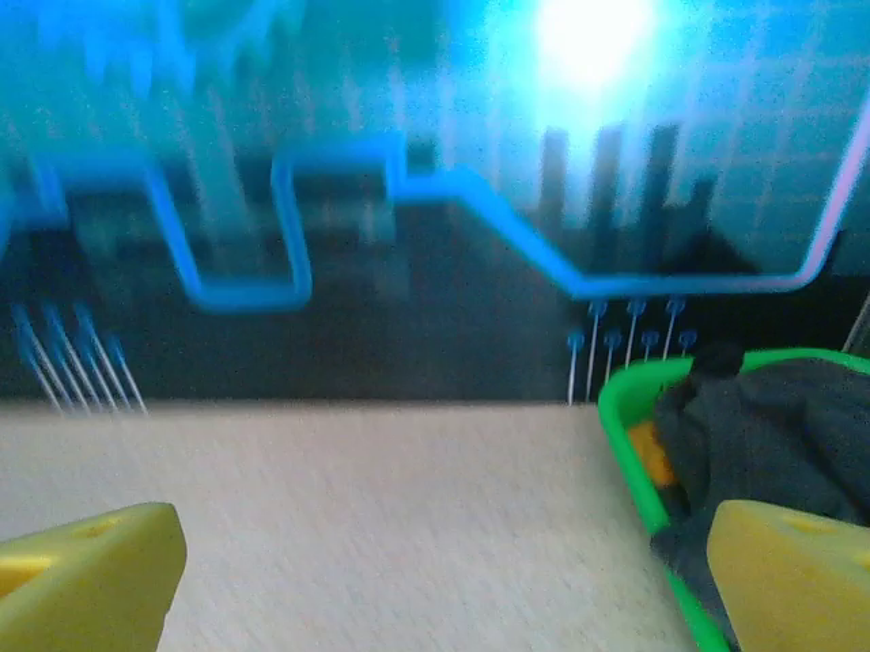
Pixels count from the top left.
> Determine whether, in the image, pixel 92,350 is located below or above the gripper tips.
Above
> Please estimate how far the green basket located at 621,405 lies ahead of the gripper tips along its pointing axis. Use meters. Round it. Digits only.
0.32
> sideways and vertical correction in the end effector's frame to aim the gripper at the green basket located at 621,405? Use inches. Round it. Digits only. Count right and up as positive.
(+6, -7)
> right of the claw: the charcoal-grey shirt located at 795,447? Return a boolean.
True
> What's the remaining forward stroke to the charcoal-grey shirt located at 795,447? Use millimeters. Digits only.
195
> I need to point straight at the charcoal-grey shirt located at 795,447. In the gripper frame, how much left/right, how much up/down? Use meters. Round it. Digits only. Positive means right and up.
(+0.22, -0.14)
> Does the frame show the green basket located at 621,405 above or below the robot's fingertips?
Above
